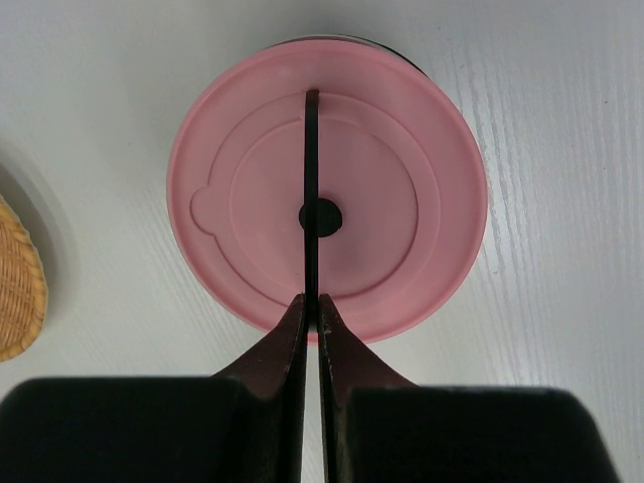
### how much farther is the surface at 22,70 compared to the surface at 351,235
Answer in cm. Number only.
5.6

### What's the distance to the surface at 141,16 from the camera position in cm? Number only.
20.4

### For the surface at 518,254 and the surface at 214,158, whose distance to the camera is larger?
surface at 518,254

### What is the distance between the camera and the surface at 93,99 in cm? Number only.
22.5

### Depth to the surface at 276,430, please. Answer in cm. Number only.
5.0

